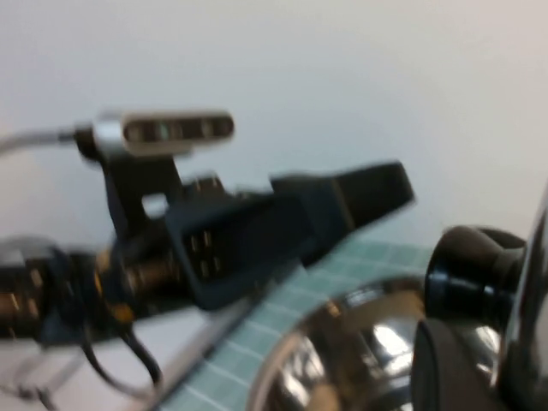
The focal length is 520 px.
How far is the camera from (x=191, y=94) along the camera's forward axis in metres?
0.73

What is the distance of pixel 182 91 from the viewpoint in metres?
0.74

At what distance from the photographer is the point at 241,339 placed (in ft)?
2.32

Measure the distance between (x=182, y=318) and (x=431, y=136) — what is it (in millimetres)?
477

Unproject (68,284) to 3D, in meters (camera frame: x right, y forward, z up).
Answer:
(-0.119, 0.305, -0.040)

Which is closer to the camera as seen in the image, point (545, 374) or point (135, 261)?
point (545, 374)

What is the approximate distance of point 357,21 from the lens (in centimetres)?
52.6

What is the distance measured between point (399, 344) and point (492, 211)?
20.0 centimetres

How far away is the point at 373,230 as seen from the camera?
72.6cm

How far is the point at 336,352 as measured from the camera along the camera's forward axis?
49.4 centimetres

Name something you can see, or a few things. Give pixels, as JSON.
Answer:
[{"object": "lid", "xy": [539, 283]}]

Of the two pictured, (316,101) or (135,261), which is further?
(316,101)

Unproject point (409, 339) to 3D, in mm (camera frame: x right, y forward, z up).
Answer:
(130, 494, -116)

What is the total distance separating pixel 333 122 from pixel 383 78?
9.8 centimetres

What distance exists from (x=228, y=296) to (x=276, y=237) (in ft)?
0.11

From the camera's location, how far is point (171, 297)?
9.59 inches

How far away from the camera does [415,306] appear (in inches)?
18.88
